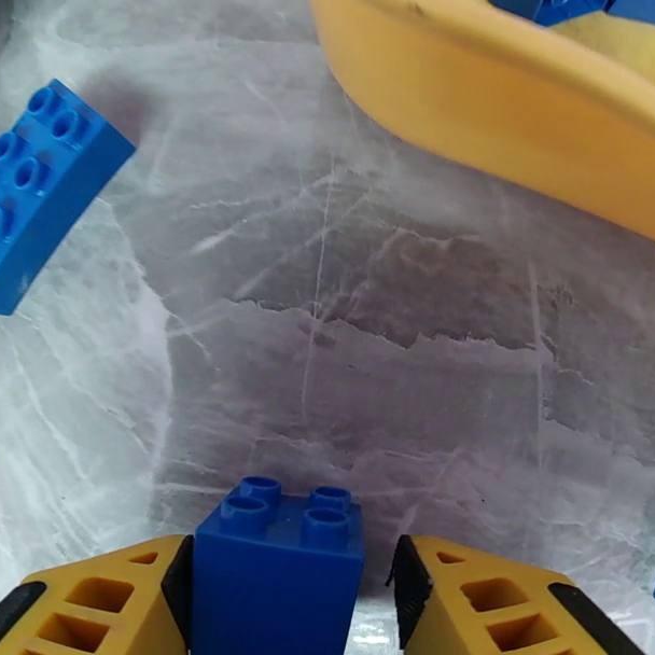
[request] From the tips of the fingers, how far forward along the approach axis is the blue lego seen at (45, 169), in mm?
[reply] approx. 49 mm
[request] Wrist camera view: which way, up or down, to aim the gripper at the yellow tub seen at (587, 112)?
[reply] up
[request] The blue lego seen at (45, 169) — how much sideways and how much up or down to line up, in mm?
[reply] left 66 mm, then up 76 mm
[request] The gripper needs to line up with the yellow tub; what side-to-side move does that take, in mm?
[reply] right 42 mm
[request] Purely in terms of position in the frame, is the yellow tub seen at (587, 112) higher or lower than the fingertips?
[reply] higher
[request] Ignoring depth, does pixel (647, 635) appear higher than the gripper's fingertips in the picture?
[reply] no
